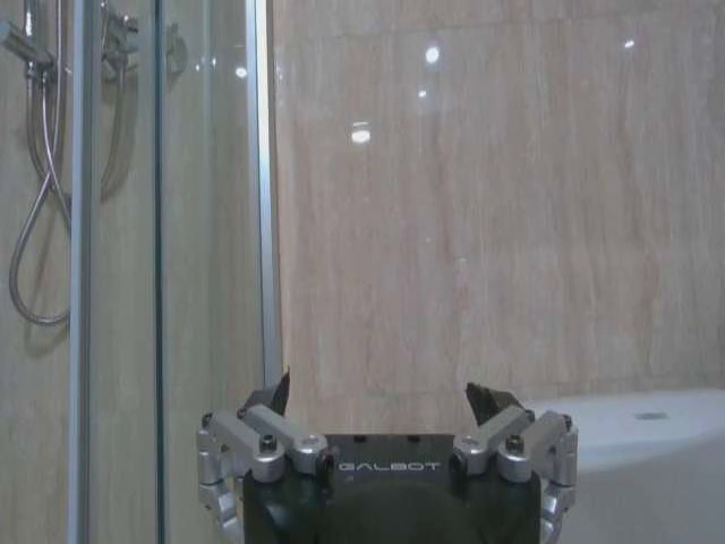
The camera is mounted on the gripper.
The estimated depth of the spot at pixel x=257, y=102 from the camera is 783 millimeters.
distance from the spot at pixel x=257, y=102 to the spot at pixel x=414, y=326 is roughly 486 millimeters
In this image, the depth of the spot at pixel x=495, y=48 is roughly 815 millimeters.
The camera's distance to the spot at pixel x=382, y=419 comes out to 738 millimeters.
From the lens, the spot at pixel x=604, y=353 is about 737 millimeters away.
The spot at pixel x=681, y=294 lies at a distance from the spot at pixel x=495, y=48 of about 547 millimeters.
